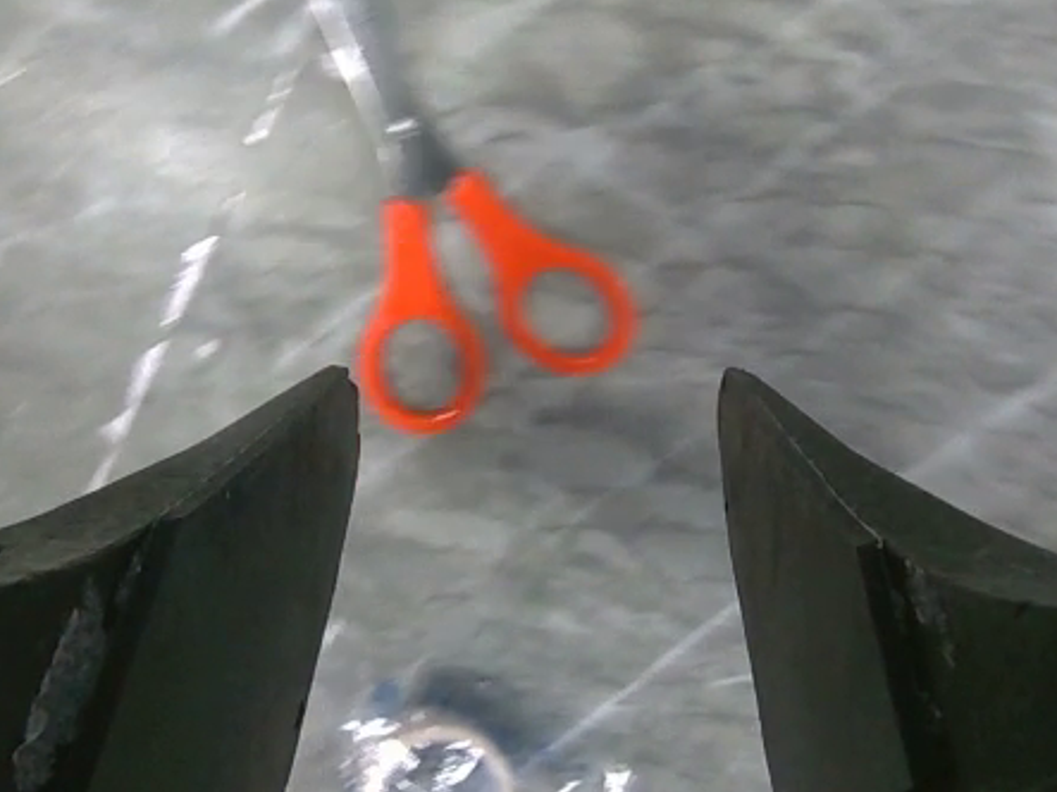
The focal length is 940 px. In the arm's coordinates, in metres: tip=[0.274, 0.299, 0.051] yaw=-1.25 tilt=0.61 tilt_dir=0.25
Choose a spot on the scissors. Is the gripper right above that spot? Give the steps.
Scissors: at (413, 170)
Spot straight below the gripper: (534, 323)
Gap right in the image ~ -0.022 m
Gap up in the image ~ 0.030 m
Image right, in the arm's axes = (cos(yaw), sin(yaw)) = (cos(-1.25), sin(-1.25)) = (0.315, -0.949)
Image up, in the arm's axes = (-sin(yaw), cos(yaw)) = (0.949, 0.315)
Move = gap right * image right + gap up * image up = -0.022 * (0.315, -0.949) + 0.030 * (0.949, 0.315) = (0.022, 0.030) m
Target = tip + move = (0.274, 0.299) + (0.022, 0.030) = (0.296, 0.329) m
Distance to move = sqrt(0.022**2 + 0.030**2) = 0.037 m
Lined up (within 0.02 m)? 0.037 >= 0.02, so no
